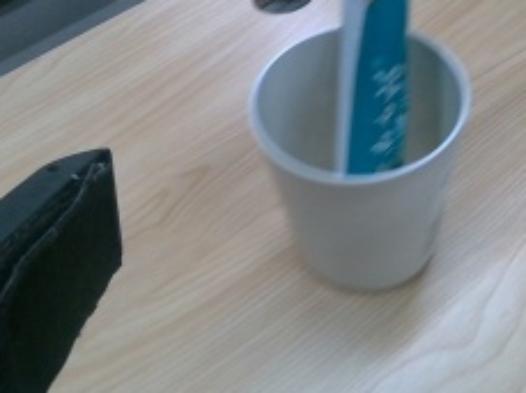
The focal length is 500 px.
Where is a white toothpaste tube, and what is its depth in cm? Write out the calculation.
Position in the image: (364, 111)
Edges: (343, 18), (407, 19)
Span in the image = sqrt((407 - 343)**2 + (19 - 18)**2) = 64 px
Actual span ~ 2.1 cm
Distance = focal length * actual span / span in the image = 500 * 2.1 / 64 = 16.4 cm
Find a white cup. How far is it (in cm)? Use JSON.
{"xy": [364, 217], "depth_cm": 17.6}
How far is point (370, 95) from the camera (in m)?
0.174
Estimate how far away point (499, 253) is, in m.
0.231
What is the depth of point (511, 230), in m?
0.237
